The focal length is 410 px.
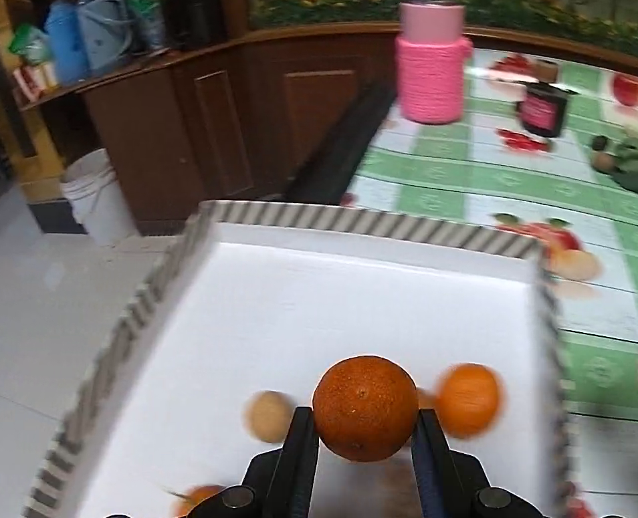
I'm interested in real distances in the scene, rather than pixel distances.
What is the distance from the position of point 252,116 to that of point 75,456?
1.413 meters

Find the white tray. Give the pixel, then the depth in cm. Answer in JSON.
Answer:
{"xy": [368, 275], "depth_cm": 26.2}

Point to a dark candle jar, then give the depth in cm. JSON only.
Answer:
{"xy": [546, 109], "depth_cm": 40.5}

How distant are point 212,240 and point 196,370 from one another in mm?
103

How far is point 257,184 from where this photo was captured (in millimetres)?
1605

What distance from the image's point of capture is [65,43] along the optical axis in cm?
116.5

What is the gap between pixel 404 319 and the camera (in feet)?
0.761

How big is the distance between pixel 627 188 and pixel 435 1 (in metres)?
0.279

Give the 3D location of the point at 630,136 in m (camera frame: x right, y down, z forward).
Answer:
(0.413, -0.190, 0.430)

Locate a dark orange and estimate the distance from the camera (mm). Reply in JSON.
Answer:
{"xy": [365, 407], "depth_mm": 103}

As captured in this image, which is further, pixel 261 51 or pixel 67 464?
pixel 261 51

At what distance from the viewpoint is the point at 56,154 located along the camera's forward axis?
1.595 m

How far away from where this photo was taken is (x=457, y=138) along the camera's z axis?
42.6cm

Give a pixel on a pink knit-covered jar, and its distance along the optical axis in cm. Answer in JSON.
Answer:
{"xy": [430, 67], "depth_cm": 41.0}

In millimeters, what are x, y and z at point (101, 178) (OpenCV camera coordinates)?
(-918, -367, 1559)

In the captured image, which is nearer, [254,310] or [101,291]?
[254,310]

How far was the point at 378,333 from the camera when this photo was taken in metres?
0.226

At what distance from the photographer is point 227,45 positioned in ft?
3.967

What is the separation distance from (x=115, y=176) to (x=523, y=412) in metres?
1.769

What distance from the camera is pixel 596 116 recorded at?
471mm

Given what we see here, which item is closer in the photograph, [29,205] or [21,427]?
[21,427]

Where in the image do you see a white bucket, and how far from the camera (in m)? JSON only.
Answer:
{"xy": [95, 196], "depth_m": 1.577}
